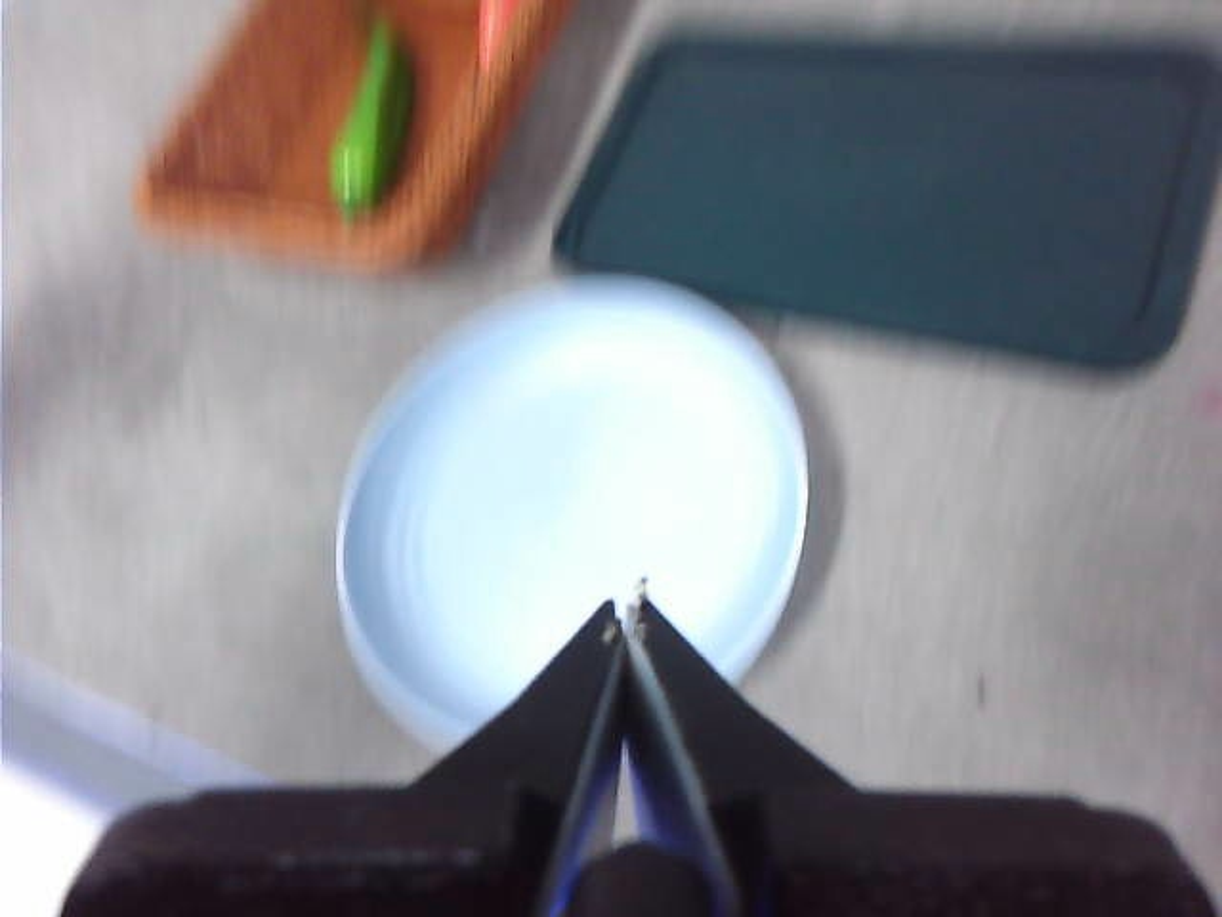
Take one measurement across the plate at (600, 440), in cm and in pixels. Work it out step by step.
Actual size ≈ 20.4 cm
Edges: (336, 554), (802, 443)
Size in the image = √((802 - 336)² + (554 - 443)²) = 479 px
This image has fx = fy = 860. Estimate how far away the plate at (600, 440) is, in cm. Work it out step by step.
Depth = focal length · actual size / size in the image = 860 · 20.4 / 479 = 36.6 cm
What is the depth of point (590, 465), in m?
0.371
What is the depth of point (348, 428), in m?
0.423
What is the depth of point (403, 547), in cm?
38.6
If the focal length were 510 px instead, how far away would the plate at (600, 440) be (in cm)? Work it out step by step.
Depth = focal length · actual size / size in the image = 510 · 20.4 / 479 = 21.7 cm
